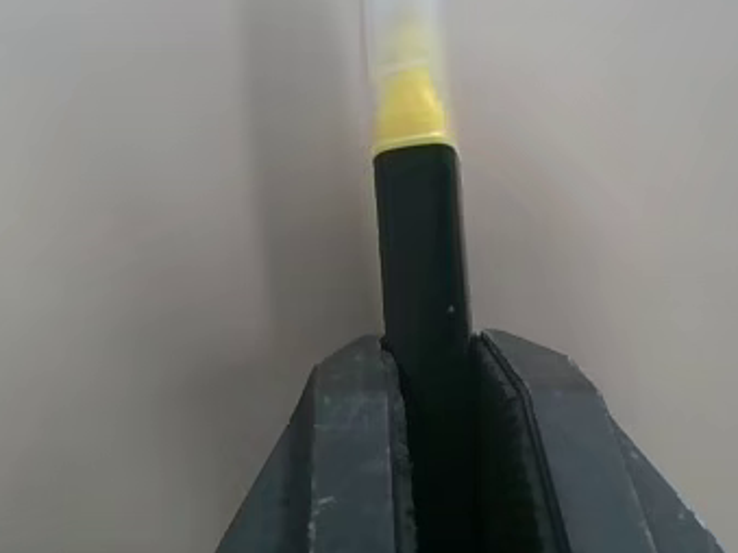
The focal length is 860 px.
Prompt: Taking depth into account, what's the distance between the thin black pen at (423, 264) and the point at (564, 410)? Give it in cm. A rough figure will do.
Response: 3 cm

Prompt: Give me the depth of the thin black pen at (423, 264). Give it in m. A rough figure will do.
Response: 0.10 m

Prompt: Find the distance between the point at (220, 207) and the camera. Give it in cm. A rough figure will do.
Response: 11 cm

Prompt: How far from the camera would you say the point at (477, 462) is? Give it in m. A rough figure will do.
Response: 0.08 m

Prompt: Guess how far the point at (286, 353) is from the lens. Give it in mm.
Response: 104 mm

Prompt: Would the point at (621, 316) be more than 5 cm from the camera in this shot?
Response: yes

